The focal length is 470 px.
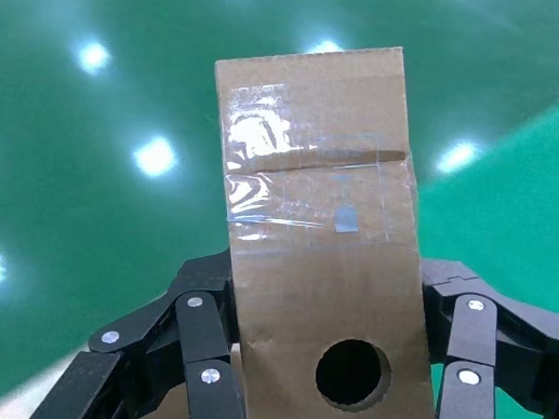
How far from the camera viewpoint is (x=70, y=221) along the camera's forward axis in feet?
2.065

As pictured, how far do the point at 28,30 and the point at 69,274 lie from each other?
0.441m

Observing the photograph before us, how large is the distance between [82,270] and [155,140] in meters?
0.202

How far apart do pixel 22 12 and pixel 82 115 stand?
0.255m

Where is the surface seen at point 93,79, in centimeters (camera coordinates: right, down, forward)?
(-28.3, -19.7, 72.4)

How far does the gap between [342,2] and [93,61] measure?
15.49 inches

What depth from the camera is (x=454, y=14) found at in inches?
27.52

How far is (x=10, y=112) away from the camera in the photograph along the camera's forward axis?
715mm

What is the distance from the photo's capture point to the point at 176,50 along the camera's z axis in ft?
2.393

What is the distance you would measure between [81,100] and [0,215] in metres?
0.202

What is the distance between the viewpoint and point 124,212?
2.049 feet

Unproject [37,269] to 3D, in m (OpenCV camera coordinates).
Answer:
(-0.315, 0.078, 0.607)

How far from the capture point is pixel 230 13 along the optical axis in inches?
29.54

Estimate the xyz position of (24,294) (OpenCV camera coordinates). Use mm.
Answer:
(-327, 109, 596)

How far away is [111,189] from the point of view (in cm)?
64.1

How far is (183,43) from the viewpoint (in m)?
0.733

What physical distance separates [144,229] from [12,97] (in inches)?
12.90

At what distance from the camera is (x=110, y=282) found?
23.09 inches
